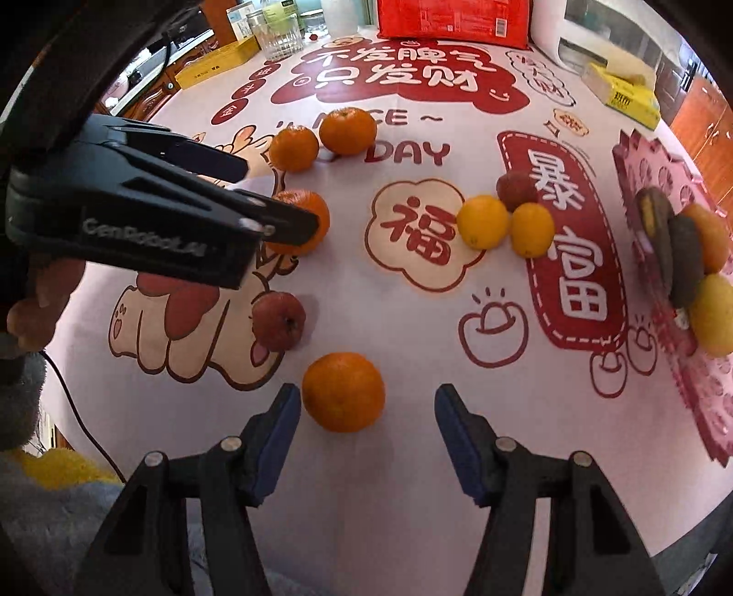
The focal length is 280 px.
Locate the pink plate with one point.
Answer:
[651,151]

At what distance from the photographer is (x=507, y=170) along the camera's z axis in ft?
0.609

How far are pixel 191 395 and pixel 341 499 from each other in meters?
0.120

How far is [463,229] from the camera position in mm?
155

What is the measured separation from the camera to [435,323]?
15.6 centimetres

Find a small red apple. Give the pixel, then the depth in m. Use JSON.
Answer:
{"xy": [278, 321], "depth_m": 0.143}

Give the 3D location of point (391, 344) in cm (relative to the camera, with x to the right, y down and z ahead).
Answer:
(1.3, 1.6, 15.6)

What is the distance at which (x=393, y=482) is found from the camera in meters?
0.133

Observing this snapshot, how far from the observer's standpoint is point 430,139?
0.204 metres

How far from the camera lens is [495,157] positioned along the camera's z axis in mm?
191

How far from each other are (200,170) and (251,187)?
0.253 feet

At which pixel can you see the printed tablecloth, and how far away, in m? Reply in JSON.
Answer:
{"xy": [412, 321], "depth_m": 0.158}

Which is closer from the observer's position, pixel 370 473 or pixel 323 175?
pixel 370 473

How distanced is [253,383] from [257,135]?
24.9cm

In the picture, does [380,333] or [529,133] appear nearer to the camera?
[380,333]

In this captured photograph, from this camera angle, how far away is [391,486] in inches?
5.20

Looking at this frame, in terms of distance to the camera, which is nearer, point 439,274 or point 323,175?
point 439,274

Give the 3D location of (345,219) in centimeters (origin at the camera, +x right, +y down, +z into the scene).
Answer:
(-1.5, -6.7, 18.5)

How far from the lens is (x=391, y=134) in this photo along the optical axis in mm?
210
